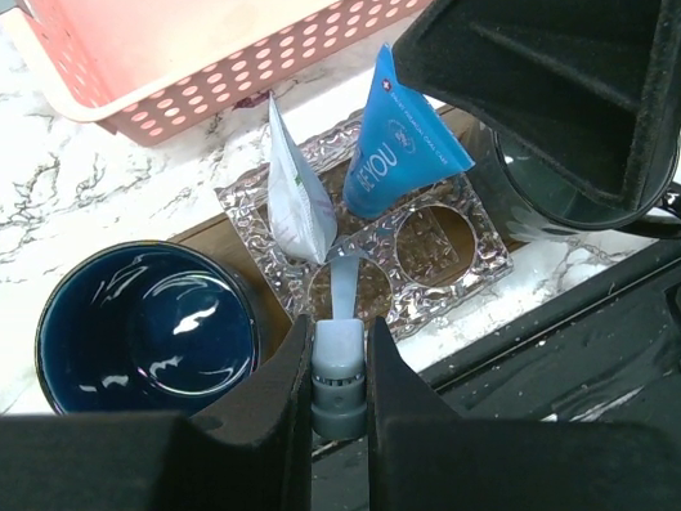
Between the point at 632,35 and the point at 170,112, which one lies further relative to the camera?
the point at 170,112

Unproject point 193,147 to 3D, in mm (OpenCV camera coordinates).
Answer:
(-93, -69, 329)

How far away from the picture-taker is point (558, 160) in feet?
0.367

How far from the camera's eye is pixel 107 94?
0.313 metres

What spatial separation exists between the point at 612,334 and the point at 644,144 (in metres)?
0.293

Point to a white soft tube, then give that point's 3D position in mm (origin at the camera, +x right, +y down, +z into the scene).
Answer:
[298, 201], at (-12, -16, 147)

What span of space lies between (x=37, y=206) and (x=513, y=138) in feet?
0.996

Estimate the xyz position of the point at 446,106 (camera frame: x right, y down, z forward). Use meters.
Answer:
(0.066, -0.094, 0.315)

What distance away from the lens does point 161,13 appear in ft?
1.085

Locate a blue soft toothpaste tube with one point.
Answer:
(403, 143)

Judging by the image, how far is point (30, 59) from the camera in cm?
24.4

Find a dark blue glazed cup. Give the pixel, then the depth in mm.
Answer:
(146, 334), 284 mm

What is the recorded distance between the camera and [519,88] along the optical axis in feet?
0.390

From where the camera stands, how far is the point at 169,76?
9.72 inches

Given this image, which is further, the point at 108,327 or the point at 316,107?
the point at 316,107

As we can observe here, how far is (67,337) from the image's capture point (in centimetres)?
21.9

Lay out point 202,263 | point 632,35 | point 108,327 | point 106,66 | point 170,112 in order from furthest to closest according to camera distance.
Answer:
point 106,66, point 170,112, point 108,327, point 202,263, point 632,35

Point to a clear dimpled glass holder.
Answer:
(251, 236)

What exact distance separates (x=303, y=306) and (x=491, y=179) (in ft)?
0.350

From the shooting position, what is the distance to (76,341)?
0.226 metres

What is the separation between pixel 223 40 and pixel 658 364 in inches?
14.43
